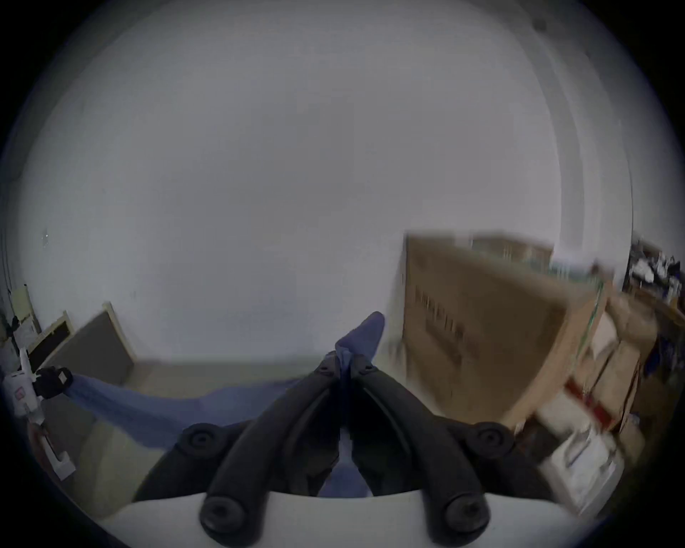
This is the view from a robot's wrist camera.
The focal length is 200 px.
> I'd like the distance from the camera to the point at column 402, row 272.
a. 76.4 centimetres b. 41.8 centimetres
a.
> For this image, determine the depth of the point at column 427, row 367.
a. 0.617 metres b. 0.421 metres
a.
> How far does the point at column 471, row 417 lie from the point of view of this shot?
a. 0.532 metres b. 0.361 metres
b.
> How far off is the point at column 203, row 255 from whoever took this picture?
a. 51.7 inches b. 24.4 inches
b.
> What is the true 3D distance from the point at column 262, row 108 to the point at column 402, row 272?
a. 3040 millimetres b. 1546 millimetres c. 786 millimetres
c.
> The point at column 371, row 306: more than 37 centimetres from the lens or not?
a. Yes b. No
a.
